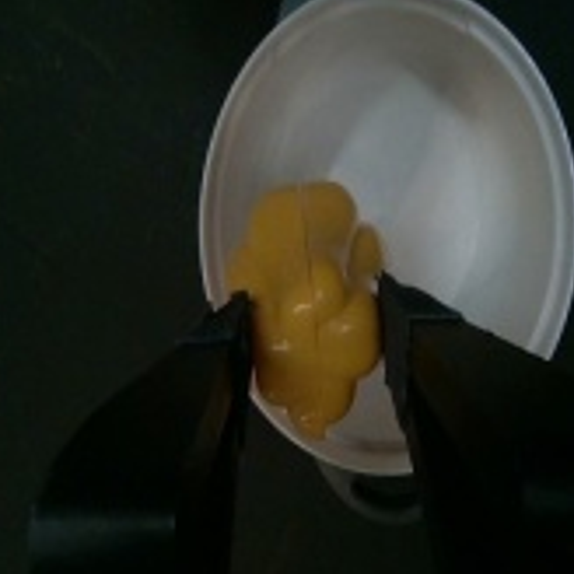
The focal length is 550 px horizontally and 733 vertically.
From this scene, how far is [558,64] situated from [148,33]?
0.148 metres

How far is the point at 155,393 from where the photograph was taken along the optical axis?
3.72 inches

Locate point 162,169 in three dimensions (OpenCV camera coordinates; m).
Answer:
(-0.048, -0.034, 0.211)

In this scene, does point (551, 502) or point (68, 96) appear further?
point (68, 96)

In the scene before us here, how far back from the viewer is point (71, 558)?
72 mm

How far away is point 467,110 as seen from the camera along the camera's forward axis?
0.180 m

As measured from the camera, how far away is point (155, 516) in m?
0.072

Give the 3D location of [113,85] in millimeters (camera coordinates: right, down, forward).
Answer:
(-67, -58, 210)

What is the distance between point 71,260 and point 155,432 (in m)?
0.155

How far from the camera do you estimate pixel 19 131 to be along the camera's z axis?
0.219 m

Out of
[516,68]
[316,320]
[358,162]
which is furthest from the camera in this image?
[358,162]

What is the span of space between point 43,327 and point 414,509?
0.157m

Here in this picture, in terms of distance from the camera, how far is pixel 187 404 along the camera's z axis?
0.300 feet

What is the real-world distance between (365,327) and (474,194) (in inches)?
3.24

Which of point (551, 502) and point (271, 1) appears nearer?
point (551, 502)

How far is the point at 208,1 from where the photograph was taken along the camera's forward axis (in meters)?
0.200

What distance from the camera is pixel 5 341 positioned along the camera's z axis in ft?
0.760

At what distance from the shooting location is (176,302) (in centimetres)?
21.6

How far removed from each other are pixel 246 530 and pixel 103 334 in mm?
82

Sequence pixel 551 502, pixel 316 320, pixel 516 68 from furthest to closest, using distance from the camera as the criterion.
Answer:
pixel 516 68 > pixel 316 320 > pixel 551 502

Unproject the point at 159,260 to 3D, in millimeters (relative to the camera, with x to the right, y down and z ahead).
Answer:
(-50, -8, 215)

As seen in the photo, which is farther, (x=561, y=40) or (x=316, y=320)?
(x=561, y=40)

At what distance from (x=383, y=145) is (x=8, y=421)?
178 millimetres
